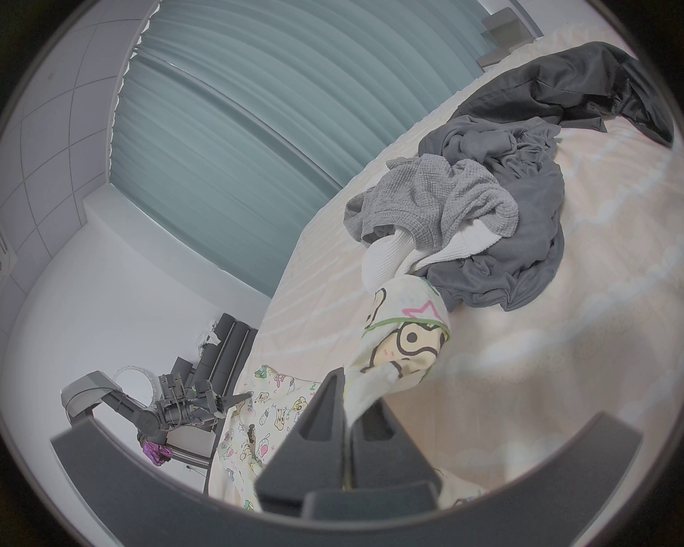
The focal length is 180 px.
Please verify whether the lens is less than 50 centimetres from pixel column 337, row 348.
yes
Please verify whether the lens is less than 30 centimetres from pixel column 451, row 314.
yes
Please verify whether the lens is less than 300 centimetres from pixel column 221, row 211.
yes
